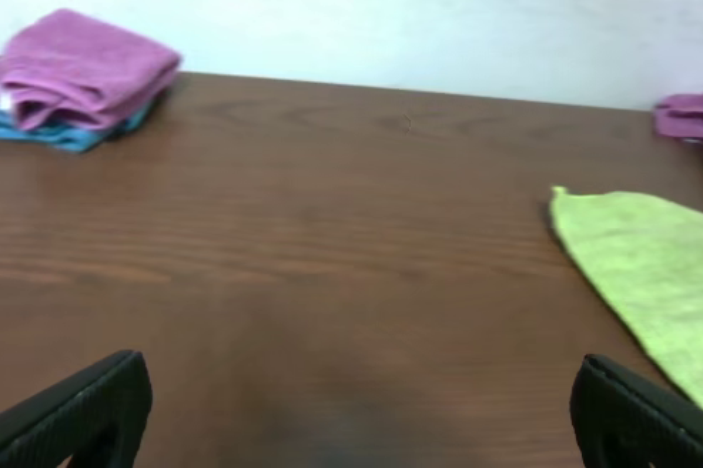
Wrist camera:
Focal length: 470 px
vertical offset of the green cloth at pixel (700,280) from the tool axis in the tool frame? 15.7 centimeters down
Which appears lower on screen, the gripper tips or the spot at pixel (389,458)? the spot at pixel (389,458)
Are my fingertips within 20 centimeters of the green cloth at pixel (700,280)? no
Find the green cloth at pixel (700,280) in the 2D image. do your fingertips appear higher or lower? lower
